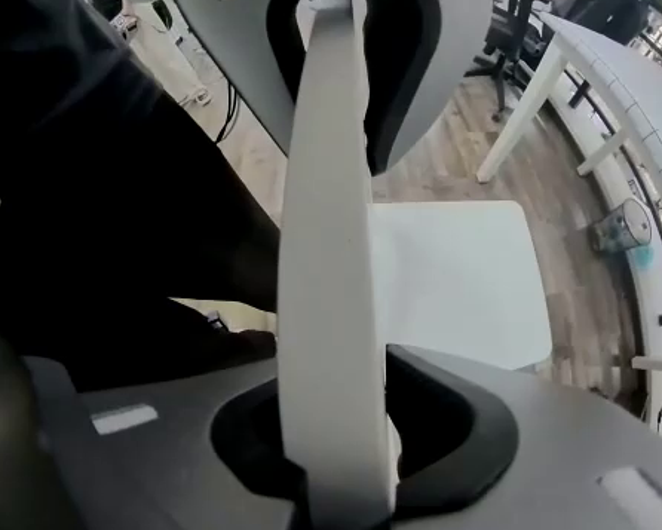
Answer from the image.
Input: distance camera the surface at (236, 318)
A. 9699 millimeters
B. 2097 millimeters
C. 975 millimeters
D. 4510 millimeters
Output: C
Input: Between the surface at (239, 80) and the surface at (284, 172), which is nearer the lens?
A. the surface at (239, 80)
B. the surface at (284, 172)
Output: A
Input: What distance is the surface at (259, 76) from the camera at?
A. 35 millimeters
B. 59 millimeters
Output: B
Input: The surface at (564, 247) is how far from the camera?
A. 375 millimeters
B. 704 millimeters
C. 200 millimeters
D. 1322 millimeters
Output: B
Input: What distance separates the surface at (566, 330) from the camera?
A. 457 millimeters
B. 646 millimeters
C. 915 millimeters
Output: B
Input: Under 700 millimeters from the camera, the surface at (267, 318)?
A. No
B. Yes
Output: A
